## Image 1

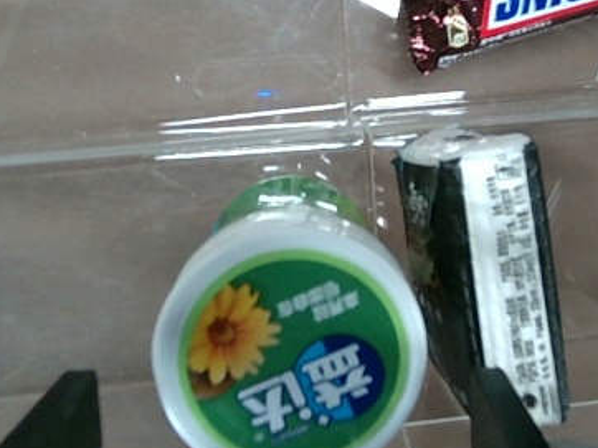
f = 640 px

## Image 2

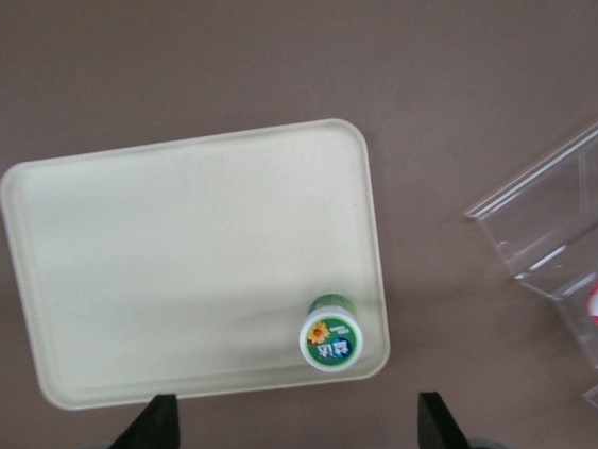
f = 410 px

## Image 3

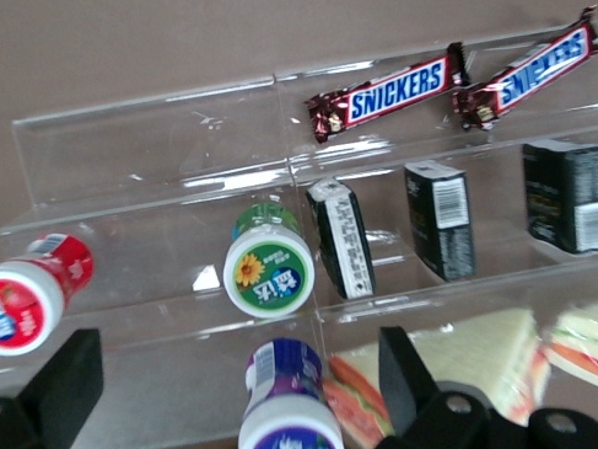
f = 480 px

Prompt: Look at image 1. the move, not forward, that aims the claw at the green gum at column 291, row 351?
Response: 0.2 centimeters right, 1.9 centimeters up

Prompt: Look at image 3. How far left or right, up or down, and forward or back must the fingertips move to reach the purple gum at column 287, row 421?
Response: 1.6 centimeters right, 8.2 centimeters down, 6.9 centimeters forward

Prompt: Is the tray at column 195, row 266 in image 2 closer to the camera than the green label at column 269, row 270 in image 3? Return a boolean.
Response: False

